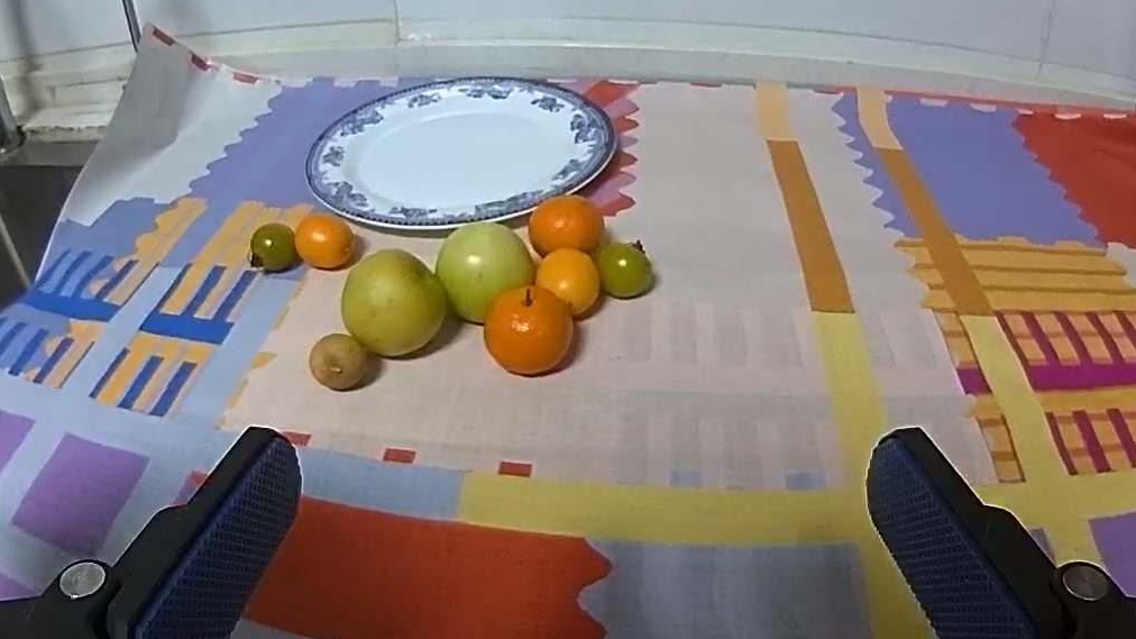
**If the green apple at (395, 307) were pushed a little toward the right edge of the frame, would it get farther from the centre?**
no

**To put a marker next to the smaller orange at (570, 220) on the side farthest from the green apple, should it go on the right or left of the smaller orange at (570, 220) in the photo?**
right

